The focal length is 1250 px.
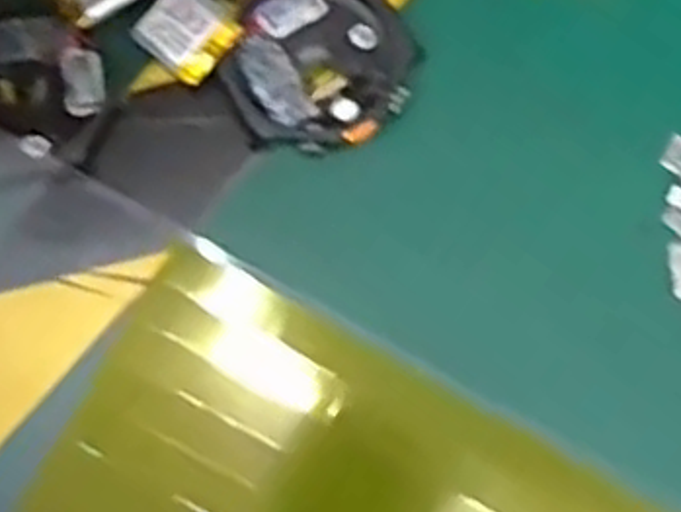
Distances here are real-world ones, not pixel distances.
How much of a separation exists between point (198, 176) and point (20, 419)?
81mm

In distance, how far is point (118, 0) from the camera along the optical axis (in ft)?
1.124

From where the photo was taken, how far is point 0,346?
33.9 centimetres

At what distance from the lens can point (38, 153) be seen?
346 millimetres

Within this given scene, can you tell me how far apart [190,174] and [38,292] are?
0.052m

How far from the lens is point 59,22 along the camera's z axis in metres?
0.347

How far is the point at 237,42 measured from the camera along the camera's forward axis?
0.344 metres

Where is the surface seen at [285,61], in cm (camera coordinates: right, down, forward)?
(-1.5, -5.4, 35.0)

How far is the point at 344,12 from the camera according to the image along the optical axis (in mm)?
353

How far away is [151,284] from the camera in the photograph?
0.343 m

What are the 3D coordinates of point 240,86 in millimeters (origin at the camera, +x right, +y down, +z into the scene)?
(-27, -46, 343)

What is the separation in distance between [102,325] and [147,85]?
0.068 meters

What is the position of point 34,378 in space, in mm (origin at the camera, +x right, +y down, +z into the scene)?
(-82, 33, 339)

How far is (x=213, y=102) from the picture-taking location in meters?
0.349

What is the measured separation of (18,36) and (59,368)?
3.64 inches

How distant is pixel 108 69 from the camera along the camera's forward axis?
34.9cm

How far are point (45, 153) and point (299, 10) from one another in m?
0.081
